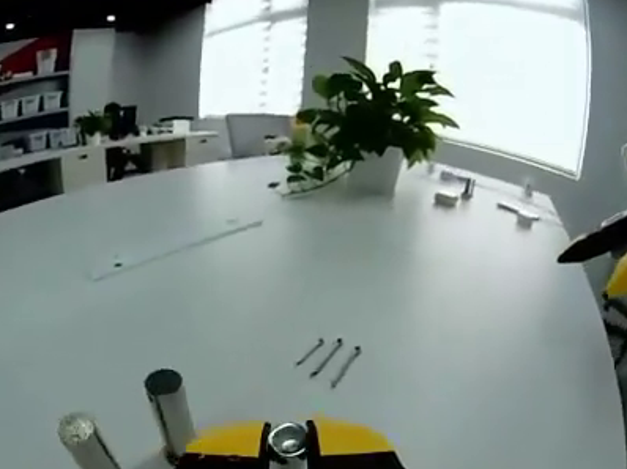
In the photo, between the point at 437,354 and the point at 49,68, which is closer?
the point at 437,354

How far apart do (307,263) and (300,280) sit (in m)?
0.049

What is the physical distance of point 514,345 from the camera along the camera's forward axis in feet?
0.952

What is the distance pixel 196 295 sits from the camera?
0.332 m

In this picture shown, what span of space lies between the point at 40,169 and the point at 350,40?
3.624 m

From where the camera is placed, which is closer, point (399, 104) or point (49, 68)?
point (399, 104)

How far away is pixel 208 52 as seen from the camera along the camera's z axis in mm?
3790

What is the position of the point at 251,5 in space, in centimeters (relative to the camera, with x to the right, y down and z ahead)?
(-64.3, -273.6, 321.8)

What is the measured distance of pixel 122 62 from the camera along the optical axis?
4306mm

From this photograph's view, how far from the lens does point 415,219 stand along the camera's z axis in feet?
2.214

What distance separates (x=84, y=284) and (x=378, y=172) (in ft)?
2.364

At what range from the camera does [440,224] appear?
673 mm

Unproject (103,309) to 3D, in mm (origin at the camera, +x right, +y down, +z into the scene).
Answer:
(-214, 72, 286)

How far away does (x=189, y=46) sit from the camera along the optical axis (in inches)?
155.13

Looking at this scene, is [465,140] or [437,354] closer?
[437,354]

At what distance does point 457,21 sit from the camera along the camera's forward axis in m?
1.995

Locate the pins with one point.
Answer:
(96, 455)

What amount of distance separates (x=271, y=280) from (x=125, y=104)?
5600mm
